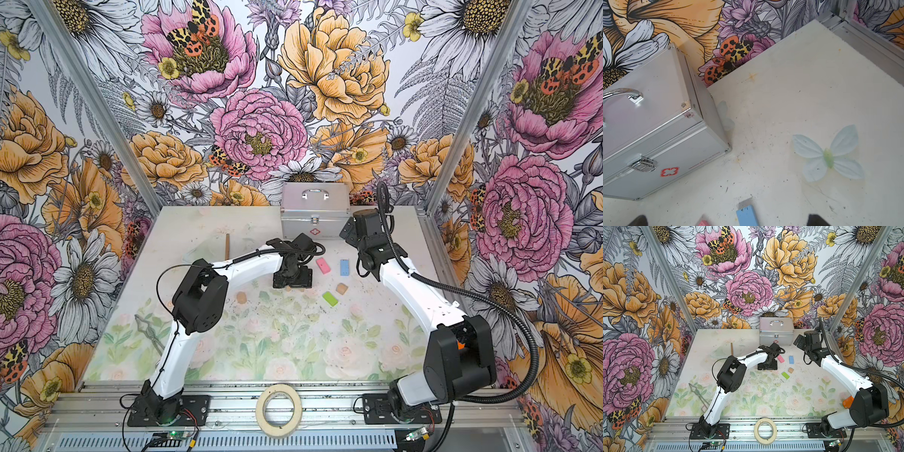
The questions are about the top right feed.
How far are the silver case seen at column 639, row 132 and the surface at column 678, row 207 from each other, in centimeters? 18.4 cm
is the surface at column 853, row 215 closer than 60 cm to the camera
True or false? true
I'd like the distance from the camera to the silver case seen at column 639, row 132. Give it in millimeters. 209 mm
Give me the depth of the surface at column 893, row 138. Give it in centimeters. 29.4 cm
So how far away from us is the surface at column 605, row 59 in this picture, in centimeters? 30.0 cm
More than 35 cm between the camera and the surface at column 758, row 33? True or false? true
